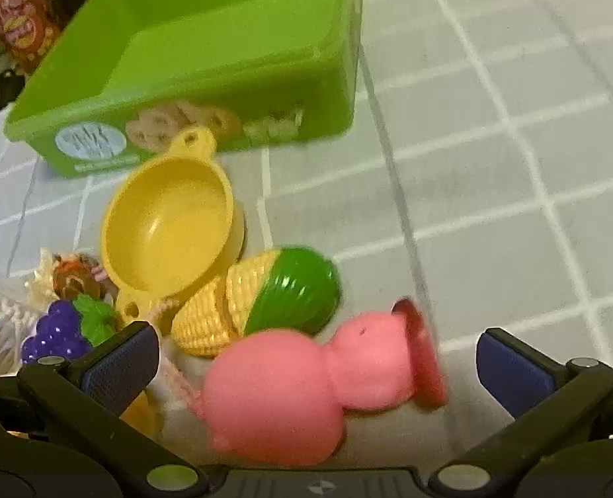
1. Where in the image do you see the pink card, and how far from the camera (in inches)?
I can't tell, because I don't see any pink card.
2. How much distance separates the camera from the spot at (82, 246)? Roughly is fine. Tell me briefly.
12 inches, roughly.
3. At which pixel can you see the pink pig toy, and how far away, in inches?
(309, 393), 7 inches
4. How far would I have to move to get from the spot at (303, 238) to the spot at (34, 143) in a straight line? Roughly is fine. Tell me briefly.
Approximately 8 inches.
